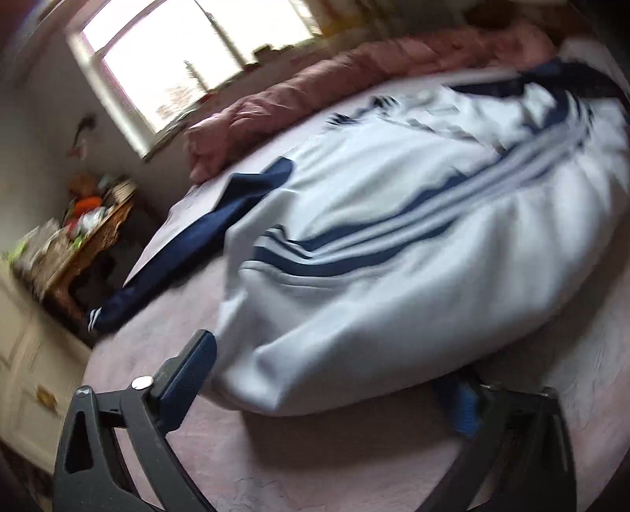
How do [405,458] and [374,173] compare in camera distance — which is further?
[374,173]

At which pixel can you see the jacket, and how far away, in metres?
(393, 244), 0.133 metres

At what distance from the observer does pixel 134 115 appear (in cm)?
103.1

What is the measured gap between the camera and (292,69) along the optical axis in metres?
0.970

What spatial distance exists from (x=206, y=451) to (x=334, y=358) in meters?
0.111

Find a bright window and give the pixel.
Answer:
(189,59)

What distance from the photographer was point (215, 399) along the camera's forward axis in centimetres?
10.7

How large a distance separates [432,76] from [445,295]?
918 mm

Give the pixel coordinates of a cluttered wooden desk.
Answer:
(90, 236)

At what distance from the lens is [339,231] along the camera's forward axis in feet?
0.617

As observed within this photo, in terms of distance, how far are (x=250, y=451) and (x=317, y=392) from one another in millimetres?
64

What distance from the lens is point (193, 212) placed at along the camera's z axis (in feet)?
1.880

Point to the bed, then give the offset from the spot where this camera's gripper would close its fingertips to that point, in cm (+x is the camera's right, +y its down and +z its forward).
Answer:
(354,465), offset (1.8, 5.3, -5.4)

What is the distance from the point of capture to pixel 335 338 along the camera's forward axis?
8.4 centimetres

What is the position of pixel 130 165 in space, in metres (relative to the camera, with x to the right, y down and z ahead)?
(-1.137, -0.605, 1.097)

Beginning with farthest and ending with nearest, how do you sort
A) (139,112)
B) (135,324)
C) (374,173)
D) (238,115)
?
(139,112) > (238,115) > (135,324) > (374,173)

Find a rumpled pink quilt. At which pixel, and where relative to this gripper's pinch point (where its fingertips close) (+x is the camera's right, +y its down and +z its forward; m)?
(354,74), offset (0.174, -0.831, 0.655)

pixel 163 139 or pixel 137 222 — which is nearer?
pixel 163 139

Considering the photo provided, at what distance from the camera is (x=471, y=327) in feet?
0.229

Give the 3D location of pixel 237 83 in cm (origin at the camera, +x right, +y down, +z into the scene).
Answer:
(-40.1, -95.4, 97.9)

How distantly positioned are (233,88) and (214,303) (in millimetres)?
1286

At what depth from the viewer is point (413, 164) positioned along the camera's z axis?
0.215 metres
